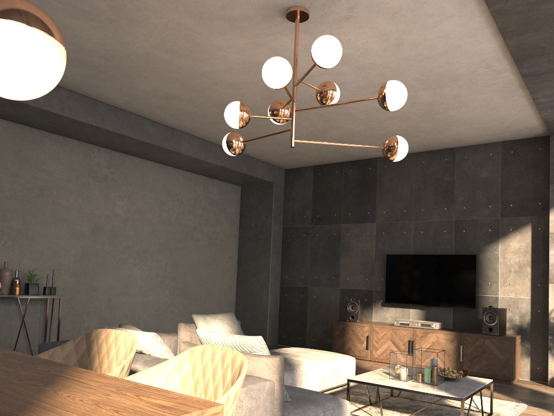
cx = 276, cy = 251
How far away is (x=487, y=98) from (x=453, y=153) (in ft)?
5.83

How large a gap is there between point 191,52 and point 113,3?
2.73 feet

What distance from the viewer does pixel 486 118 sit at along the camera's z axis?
549cm

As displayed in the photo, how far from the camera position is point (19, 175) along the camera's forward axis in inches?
215

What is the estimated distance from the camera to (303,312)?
7.94 m

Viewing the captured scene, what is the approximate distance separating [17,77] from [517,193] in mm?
6252

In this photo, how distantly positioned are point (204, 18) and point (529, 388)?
5114 mm

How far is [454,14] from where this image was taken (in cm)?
343

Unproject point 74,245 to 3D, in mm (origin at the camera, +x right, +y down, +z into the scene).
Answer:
(-2542, -85, 5995)

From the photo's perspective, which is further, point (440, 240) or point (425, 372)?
point (440, 240)

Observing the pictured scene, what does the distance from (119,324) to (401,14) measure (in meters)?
3.19

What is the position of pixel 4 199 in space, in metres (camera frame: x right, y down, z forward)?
(-3.04, -0.58, 5.32)

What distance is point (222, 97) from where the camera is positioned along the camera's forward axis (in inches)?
205

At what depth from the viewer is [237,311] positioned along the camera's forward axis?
841cm

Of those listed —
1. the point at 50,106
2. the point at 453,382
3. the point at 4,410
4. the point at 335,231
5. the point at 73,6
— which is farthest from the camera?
the point at 335,231

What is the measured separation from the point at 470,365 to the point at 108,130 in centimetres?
516

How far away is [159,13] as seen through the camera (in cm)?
358

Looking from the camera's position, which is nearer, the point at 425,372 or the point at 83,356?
the point at 83,356

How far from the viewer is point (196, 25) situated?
373cm

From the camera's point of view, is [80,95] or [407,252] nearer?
[80,95]

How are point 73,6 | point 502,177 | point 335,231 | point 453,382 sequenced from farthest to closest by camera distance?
point 335,231, point 502,177, point 453,382, point 73,6

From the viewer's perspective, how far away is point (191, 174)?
7.61m

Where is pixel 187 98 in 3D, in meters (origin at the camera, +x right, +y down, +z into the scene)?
(-0.99, -1.69, 5.28)
